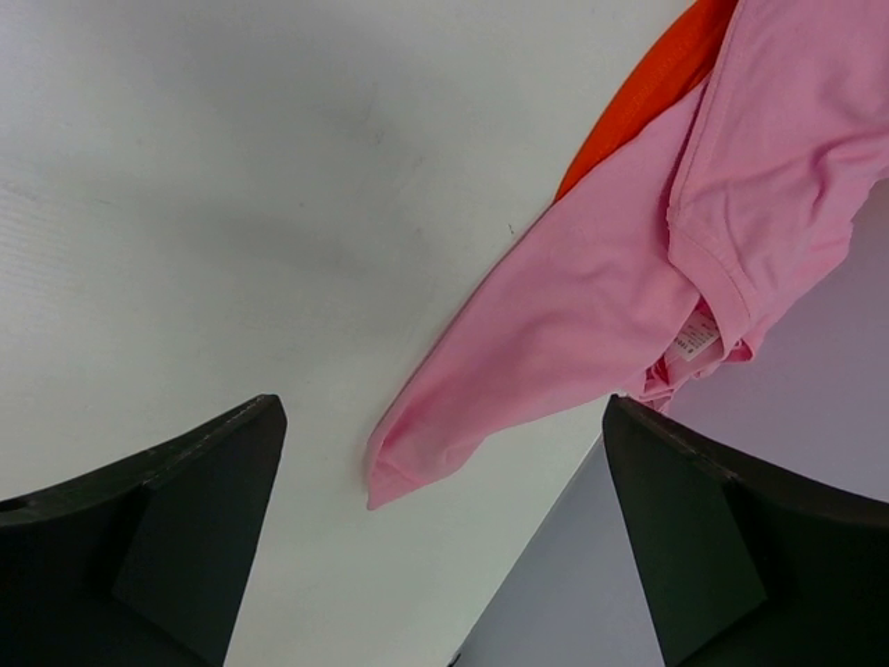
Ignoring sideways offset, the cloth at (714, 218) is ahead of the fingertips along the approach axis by 15 centimetres.
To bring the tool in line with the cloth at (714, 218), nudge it right.
